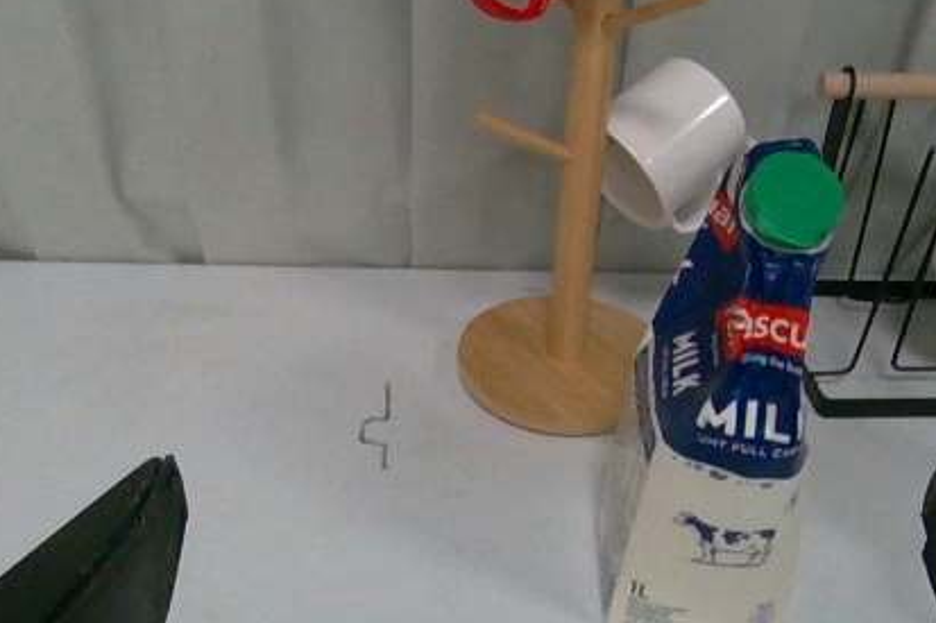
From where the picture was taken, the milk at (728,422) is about 30.2 cm away.
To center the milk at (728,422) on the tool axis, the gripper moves 8.3 cm to the right and 12.4 cm down.
